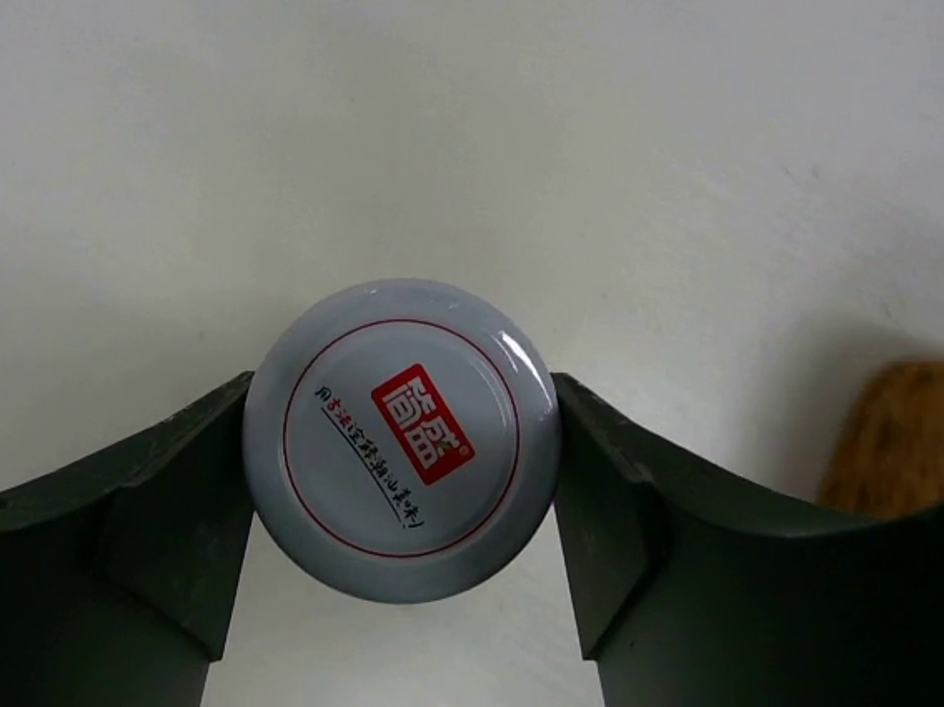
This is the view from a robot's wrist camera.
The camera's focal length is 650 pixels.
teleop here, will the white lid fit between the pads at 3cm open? no
